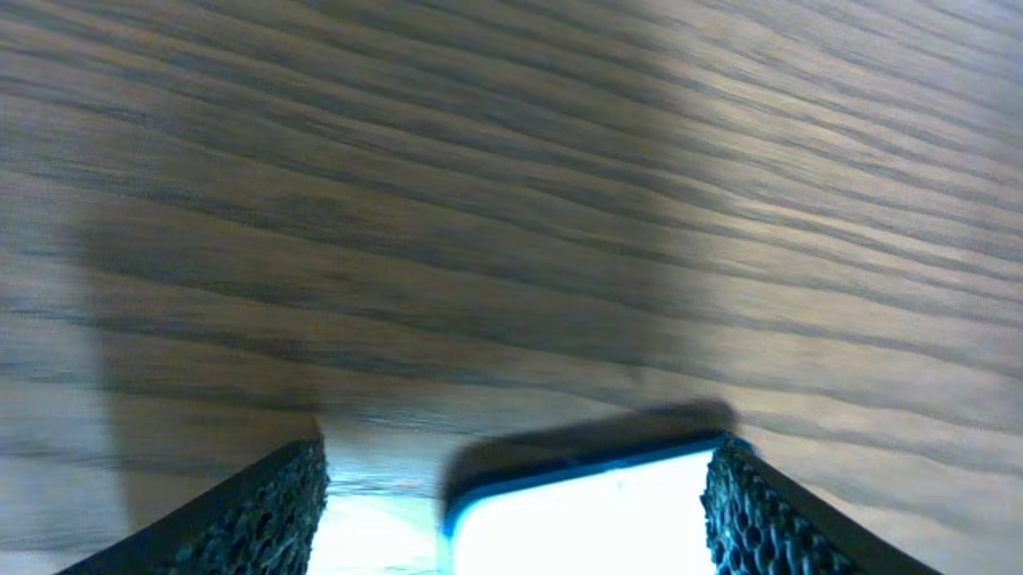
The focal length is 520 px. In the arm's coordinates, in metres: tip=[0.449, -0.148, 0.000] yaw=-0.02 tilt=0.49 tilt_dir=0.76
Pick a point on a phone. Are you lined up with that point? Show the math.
Phone: at (601, 513)
Going straight down, the gripper lands at: (491, 448)
Gap right in the picture ≈ 0.022 m
Gap up in the picture ≈ -0.015 m
Picture right, in the arm's axes = (cos(yaw), sin(yaw)) = (cos(-0.02), sin(-0.02)) = (1.000, -0.020)
Picture up, in the arm's axes = (-sin(yaw), cos(yaw)) = (0.020, 1.000)
Move = gap right × picture right + gap up × picture up = 0.022 × (1.000, -0.020) + (-0.015) × (0.020, 1.000) = (0.022, -0.015) m
New position = tip + move = (0.449, -0.148) + (0.022, -0.015) = (0.471, -0.163) m
Distance to move = √(0.022² + (-0.015)²) = 0.027 m
Lined up (within 0.02 m)? 0.027 ≥ 0.02, so no
